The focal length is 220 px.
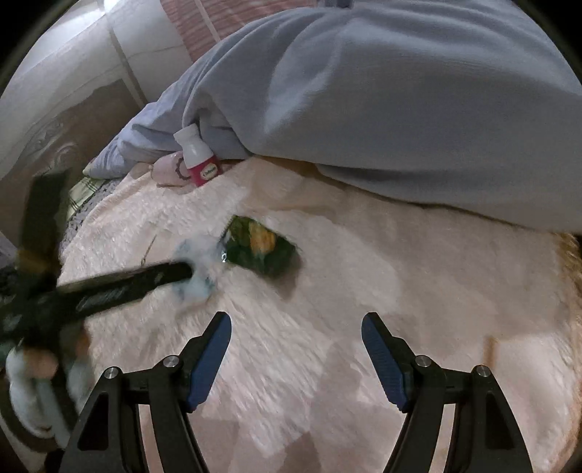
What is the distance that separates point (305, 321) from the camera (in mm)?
152

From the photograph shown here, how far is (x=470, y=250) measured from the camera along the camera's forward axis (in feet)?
0.367

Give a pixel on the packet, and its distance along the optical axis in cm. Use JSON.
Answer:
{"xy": [260, 247], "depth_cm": 17.2}

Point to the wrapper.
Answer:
(198, 262)

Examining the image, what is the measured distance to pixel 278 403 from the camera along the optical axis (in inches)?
4.82

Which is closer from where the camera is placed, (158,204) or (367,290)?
(367,290)

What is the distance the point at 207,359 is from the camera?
80mm

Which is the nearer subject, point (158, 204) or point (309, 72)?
point (309, 72)

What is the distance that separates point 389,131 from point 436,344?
0.122 meters

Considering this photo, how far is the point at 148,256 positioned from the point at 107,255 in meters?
0.156

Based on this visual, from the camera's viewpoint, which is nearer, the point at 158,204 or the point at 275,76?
the point at 275,76

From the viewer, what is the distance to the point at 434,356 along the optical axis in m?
0.101

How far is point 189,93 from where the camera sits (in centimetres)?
23.8

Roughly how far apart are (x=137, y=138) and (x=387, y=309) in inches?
25.22

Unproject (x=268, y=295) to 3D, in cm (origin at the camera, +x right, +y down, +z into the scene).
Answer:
(-1.9, 3.1, 17.6)

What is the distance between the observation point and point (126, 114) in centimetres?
110.9

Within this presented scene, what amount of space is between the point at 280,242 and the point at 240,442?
15.2cm

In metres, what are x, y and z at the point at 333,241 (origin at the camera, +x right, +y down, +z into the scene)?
(0.033, -0.013, 0.179)

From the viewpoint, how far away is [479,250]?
0.355 feet
